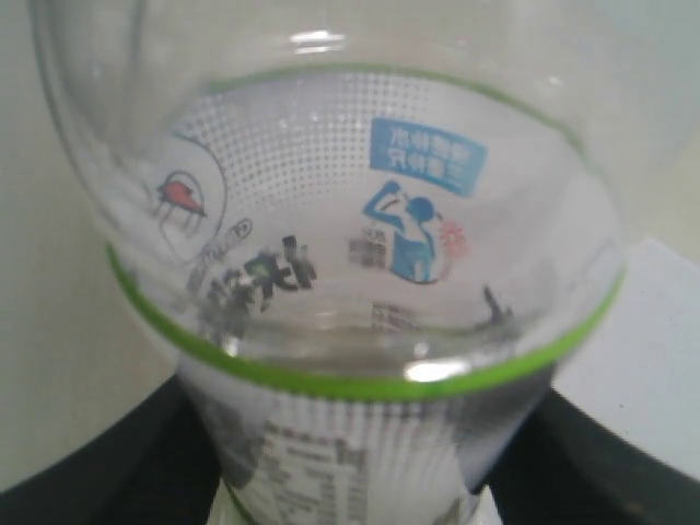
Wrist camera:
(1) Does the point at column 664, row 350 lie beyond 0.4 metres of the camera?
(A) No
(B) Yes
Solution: (A) No
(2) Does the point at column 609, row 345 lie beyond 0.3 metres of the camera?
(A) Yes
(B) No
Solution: (B) No
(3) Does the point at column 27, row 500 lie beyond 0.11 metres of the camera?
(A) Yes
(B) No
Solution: (B) No
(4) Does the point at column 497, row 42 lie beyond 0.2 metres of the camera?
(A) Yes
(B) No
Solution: (A) Yes
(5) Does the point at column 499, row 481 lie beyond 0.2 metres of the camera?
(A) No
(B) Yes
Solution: (A) No
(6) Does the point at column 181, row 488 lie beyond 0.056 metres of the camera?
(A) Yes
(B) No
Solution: (A) Yes
